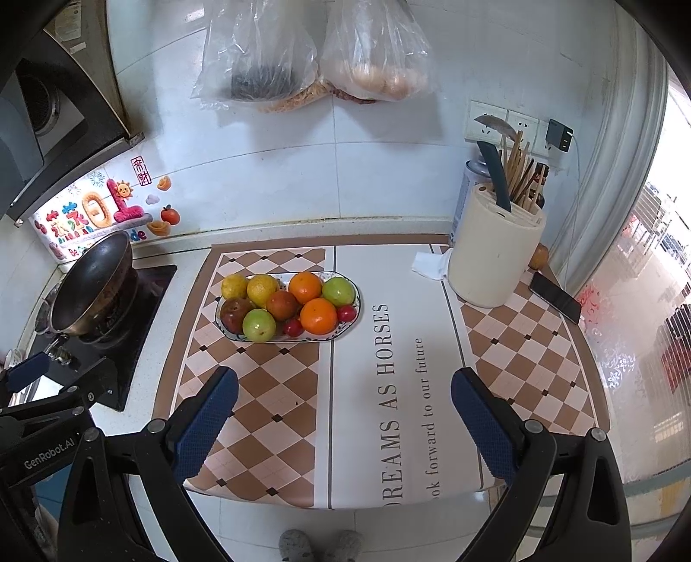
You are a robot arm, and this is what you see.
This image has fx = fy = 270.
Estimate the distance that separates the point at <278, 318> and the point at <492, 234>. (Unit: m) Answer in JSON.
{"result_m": 0.381}
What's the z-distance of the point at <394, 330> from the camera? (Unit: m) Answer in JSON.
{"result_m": 0.468}
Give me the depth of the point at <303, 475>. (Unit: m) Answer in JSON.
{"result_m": 0.317}
